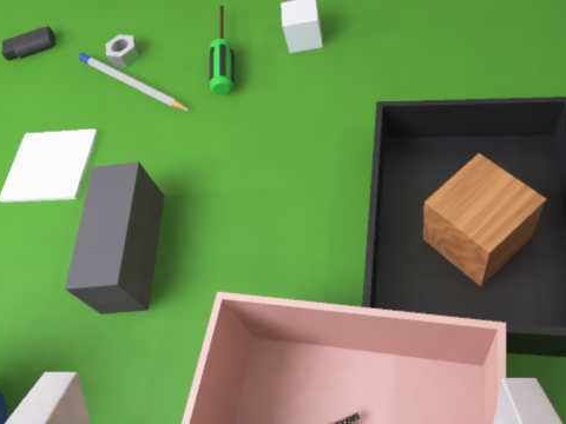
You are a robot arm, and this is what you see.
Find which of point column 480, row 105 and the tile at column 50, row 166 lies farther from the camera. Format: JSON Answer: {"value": "tile at column 50, row 166"}
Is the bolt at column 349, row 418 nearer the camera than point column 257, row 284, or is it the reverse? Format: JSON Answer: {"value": "bolt at column 349, row 418"}
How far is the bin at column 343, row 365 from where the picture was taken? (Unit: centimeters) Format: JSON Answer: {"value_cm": 31.3}
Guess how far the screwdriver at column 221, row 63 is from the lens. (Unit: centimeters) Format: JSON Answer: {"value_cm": 43.9}
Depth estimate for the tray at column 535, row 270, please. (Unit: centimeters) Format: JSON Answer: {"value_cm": 31.7}
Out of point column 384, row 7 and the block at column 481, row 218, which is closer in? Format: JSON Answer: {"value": "block at column 481, row 218"}
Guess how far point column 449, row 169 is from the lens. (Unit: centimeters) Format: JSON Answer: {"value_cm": 36.4}
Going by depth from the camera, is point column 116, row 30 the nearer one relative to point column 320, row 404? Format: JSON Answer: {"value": false}
